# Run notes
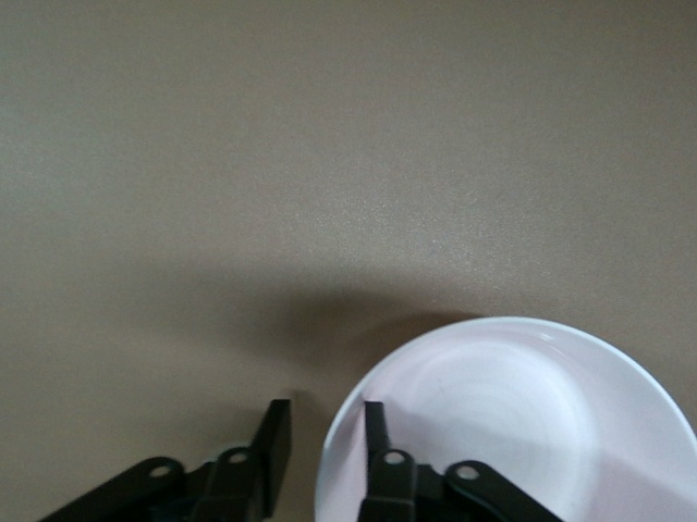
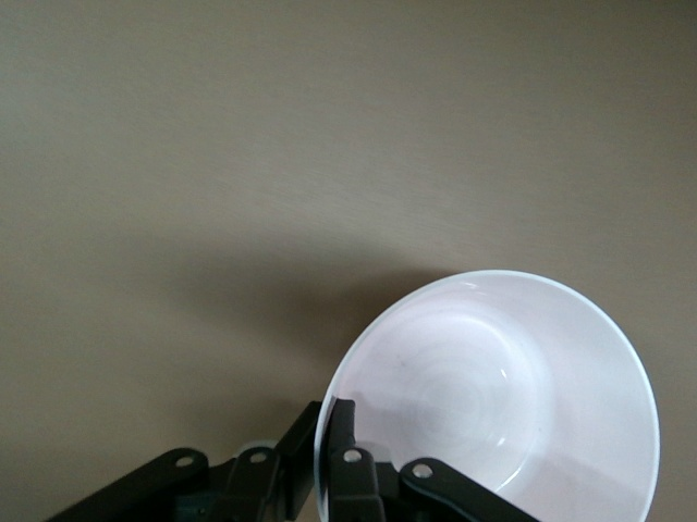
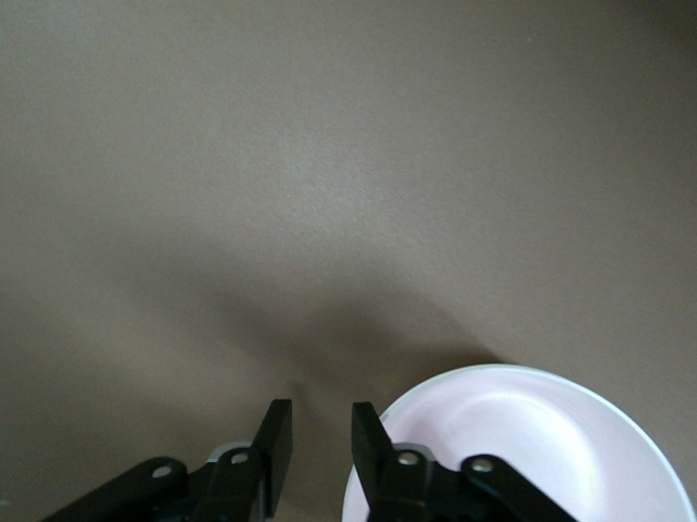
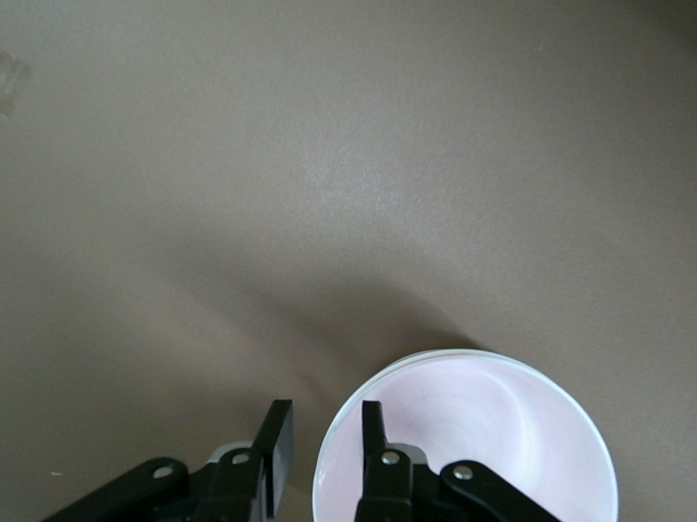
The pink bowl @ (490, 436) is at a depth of twenty centimetres.
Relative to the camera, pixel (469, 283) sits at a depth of twenty-one centimetres.
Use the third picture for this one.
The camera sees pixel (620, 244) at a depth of twenty centimetres.
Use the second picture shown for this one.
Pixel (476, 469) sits nineteen centimetres from the camera.
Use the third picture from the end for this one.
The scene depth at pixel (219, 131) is nineteen centimetres.
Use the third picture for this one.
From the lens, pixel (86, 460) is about twenty centimetres away.
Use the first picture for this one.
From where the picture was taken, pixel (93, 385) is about eighteen centimetres away.
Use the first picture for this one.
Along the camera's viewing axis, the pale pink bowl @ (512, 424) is sixteen centimetres out.
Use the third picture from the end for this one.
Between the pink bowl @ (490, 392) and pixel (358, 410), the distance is six centimetres.
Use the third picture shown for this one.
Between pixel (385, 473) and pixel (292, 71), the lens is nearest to pixel (385, 473).
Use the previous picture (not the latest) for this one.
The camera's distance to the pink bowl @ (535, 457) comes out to nineteen centimetres.
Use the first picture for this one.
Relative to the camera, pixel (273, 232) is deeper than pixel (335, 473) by three centimetres.
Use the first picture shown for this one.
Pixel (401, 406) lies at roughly sixteen centimetres from the camera.
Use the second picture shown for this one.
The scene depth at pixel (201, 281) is nineteen centimetres.
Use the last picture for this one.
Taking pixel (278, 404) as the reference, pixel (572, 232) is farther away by five centimetres.
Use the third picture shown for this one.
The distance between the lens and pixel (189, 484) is eleven centimetres.
